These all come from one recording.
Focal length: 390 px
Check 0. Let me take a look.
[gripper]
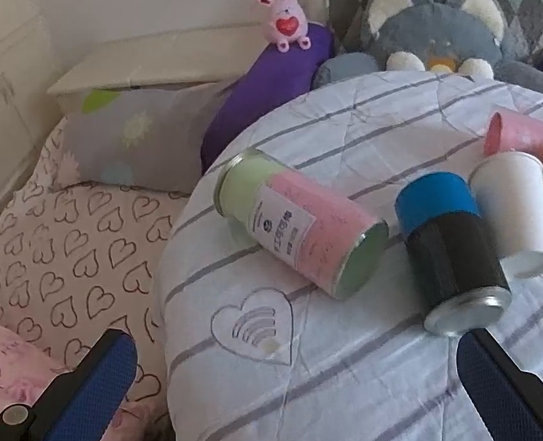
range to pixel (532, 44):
81.4 centimeters
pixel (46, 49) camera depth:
162.3 centimeters
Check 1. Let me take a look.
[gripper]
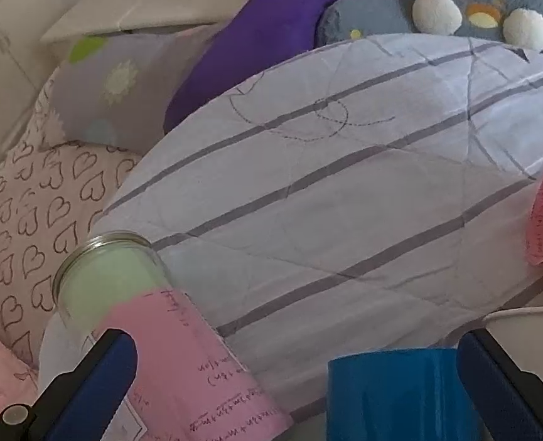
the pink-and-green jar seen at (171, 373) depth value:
14.3 centimeters
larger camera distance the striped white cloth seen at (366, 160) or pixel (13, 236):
Pixel (13, 236)
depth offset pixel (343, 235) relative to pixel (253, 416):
8.5 centimeters
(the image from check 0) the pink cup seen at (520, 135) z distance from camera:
31.0 centimeters
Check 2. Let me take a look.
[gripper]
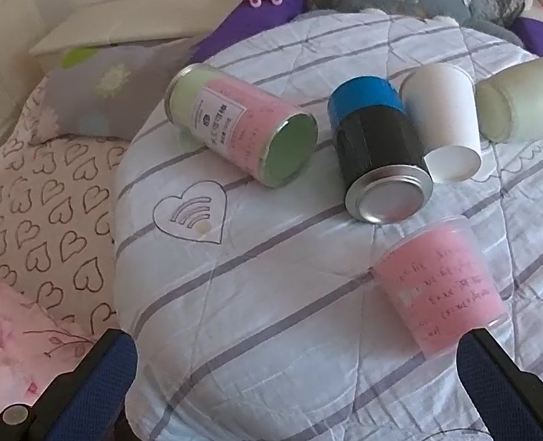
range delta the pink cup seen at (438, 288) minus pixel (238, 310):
-6.2 centimeters
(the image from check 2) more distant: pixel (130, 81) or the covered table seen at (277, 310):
Pixel (130, 81)
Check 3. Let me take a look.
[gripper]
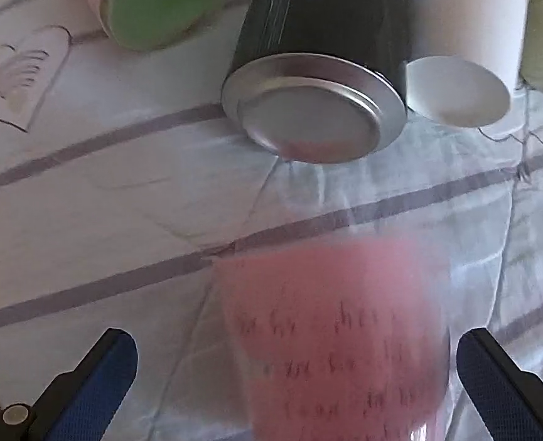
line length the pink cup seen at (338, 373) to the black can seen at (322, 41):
9.1 centimeters
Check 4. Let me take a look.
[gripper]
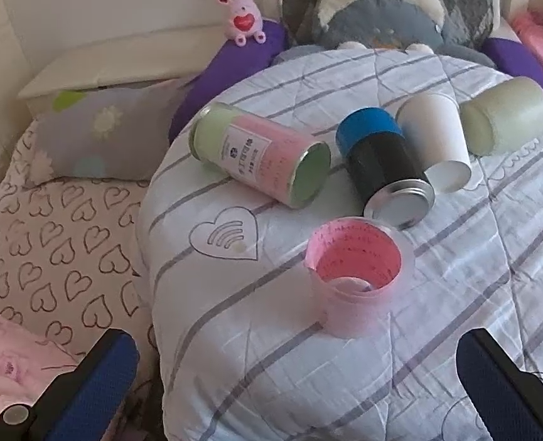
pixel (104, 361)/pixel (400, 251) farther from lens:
Pixel (400, 251)
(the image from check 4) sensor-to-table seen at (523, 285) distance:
27.4 centimeters
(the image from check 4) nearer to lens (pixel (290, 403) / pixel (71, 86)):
Pixel (290, 403)
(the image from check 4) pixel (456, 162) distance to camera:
32.3 centimeters
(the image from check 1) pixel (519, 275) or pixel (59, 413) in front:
Pixel (59, 413)
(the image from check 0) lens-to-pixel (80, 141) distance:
113.5 centimeters
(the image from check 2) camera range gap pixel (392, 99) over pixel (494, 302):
10.1 centimeters
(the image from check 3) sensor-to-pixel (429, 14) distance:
13.5 centimeters
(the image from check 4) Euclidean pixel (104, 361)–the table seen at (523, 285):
31.6 centimeters
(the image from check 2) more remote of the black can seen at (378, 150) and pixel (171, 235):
Pixel (171, 235)
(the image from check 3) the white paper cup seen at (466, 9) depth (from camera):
12.9 centimeters
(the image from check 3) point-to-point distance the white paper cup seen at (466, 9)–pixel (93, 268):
18.2 centimeters
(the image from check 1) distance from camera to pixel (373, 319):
19.4 centimeters
